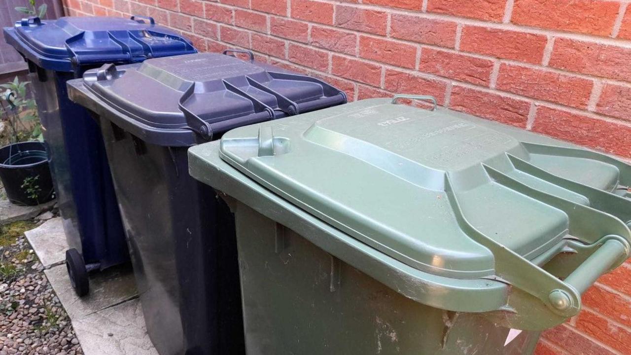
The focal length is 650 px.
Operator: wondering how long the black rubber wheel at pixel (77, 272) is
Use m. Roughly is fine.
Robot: 0.2 meters
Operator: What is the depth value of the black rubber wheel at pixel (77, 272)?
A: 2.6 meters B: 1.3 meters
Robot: A
